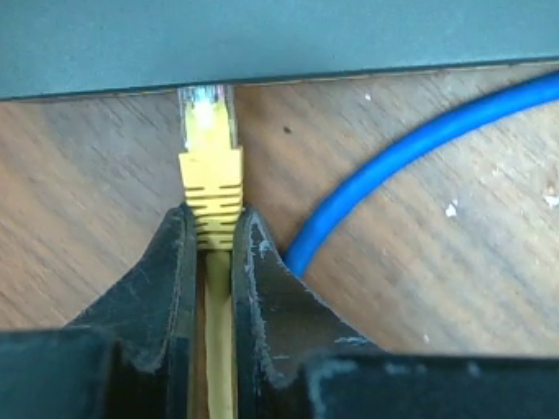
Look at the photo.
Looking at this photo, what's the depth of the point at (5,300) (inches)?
6.2 inches from the camera.
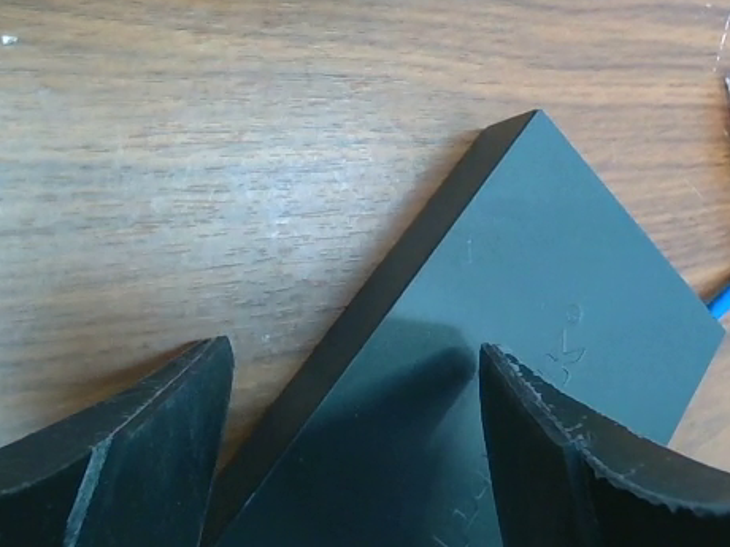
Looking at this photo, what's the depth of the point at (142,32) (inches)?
5.8 inches from the camera.
